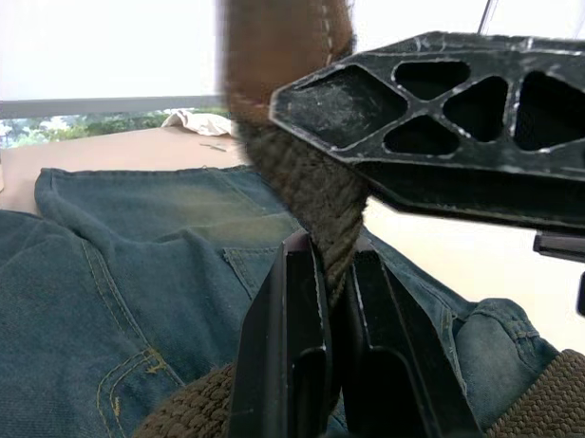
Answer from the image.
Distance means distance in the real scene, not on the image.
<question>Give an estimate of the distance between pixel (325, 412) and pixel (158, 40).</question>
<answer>90.5 centimetres.</answer>
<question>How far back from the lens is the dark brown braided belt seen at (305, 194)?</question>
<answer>7.3 centimetres.</answer>
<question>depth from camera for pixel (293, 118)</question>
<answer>6.8 centimetres.</answer>
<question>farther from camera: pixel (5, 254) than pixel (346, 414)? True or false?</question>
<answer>True.</answer>
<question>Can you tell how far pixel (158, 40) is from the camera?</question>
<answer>80.3 centimetres.</answer>
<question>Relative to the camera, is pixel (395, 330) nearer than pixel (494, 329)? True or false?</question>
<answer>True.</answer>
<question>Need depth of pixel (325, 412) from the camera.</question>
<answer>6.2 centimetres.</answer>
